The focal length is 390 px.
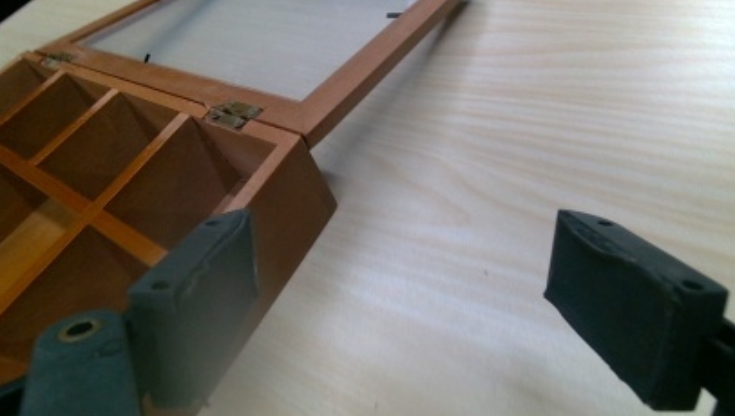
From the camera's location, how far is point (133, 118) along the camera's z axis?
22.2 cm

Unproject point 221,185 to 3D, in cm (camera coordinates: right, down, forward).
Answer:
(-7.8, -1.2, 21.0)

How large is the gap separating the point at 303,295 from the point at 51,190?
12.2 cm

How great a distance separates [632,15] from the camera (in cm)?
22.0

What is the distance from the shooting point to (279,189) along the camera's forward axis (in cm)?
15.8

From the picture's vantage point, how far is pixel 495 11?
0.251 meters

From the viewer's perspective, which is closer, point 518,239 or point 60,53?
point 518,239

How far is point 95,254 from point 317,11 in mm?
235

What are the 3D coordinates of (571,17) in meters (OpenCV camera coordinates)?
(0.121, -0.114, 0.232)

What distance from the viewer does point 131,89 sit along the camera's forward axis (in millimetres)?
209

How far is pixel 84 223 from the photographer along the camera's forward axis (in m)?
0.157

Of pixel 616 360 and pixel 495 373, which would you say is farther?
pixel 495 373

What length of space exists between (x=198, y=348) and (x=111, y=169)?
0.197 meters

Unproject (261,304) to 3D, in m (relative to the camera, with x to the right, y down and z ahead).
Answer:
(-0.046, 0.042, 0.172)

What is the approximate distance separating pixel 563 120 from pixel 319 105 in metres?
0.120

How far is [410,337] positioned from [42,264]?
0.144m

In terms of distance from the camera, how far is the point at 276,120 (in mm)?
171

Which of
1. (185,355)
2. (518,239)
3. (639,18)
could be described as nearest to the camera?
(185,355)

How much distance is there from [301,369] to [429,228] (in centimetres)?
8.1

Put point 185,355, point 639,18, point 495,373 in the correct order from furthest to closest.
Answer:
point 639,18 → point 495,373 → point 185,355

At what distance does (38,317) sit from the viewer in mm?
146

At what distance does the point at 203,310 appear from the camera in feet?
0.236

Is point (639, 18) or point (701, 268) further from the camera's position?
point (639, 18)
